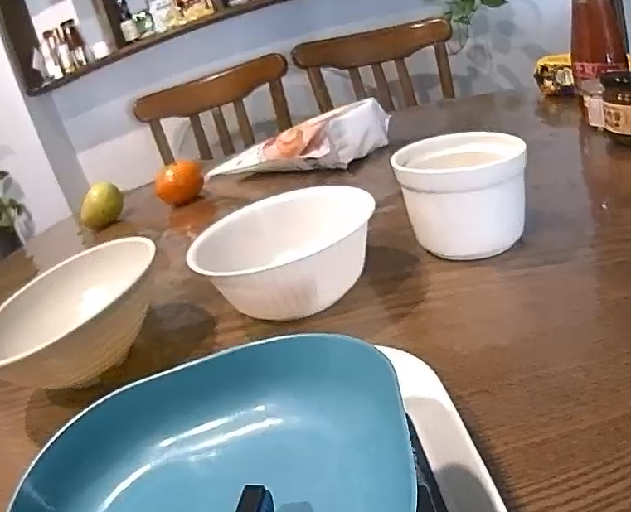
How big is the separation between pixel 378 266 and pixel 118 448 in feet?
0.681

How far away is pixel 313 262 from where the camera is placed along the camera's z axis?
0.254 m

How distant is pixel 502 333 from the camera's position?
9.08 inches

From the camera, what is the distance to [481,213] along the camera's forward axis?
0.914 ft

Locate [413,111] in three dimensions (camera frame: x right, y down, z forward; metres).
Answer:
(0.143, -0.222, 0.742)

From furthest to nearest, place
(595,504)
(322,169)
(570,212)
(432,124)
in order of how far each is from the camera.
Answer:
(432,124)
(322,169)
(570,212)
(595,504)

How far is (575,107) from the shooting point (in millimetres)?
599

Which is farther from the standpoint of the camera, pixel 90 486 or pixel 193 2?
pixel 193 2

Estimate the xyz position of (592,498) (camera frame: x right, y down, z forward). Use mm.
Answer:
(93, 76, 138)

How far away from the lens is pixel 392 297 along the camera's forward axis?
0.285 metres

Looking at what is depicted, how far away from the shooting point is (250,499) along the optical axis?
0.330 ft

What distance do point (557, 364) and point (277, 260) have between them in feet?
0.647

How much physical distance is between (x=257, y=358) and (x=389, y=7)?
4.856 ft

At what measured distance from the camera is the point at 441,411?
0.546 feet

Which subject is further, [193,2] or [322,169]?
[193,2]

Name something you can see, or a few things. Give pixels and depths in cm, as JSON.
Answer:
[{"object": "teal plate", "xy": [205, 465], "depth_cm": 14.8}, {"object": "white rectangular dish", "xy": [470, 465], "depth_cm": 14.1}]

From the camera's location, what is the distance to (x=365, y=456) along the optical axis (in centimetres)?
12.6

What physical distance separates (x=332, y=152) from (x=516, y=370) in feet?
1.154
